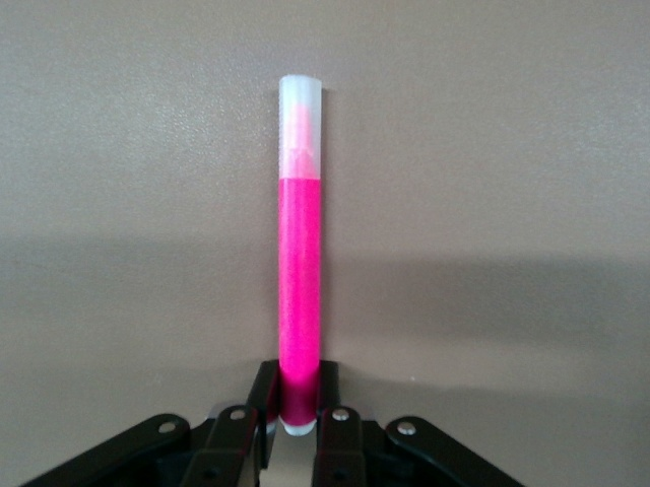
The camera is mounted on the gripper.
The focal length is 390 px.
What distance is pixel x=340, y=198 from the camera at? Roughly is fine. It's 149 mm away.
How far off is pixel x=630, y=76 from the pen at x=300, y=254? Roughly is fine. Around 130 mm.
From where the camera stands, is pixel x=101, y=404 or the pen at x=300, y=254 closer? the pen at x=300, y=254
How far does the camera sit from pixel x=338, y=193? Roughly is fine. I'd say 149 mm.
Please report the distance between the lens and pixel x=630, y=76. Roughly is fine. About 134 mm from the camera.
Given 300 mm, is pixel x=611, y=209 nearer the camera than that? yes
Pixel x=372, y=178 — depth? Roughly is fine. About 147 mm.
